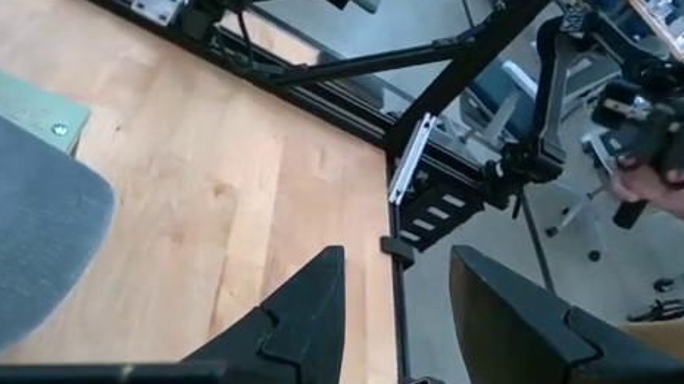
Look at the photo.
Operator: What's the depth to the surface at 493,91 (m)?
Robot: 1.978 metres
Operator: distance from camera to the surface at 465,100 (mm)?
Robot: 2114 millimetres
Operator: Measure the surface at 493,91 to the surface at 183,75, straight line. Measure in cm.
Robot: 160.3 centimetres
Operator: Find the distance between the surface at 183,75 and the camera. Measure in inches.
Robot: 25.4 inches
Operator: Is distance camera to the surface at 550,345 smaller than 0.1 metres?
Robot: yes
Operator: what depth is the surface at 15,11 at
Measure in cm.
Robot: 54.9 centimetres
